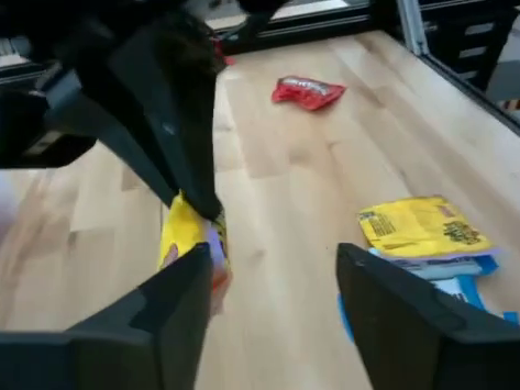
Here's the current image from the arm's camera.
Should the TCP slide left or right to align with the yellow candy packet @ (189, 230)?
left
tcp to the yellow candy packet @ (189, 230) along the approach axis, how far
Measure in mm. Roughly is fine. Don't use digits.
twenty-eight millimetres
